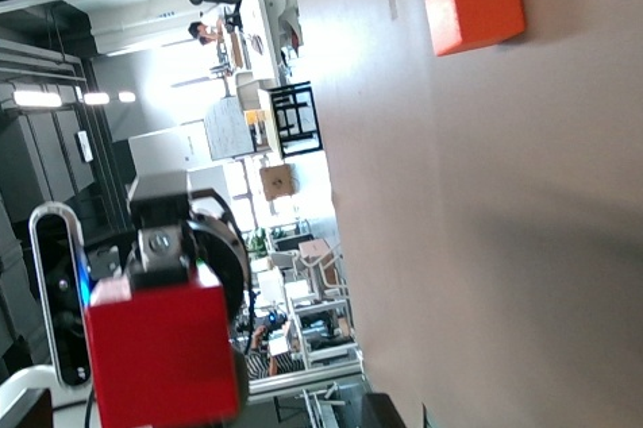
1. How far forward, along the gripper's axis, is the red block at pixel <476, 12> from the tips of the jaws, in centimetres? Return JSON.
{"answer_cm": 22.4}
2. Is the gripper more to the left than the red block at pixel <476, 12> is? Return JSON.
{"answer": true}
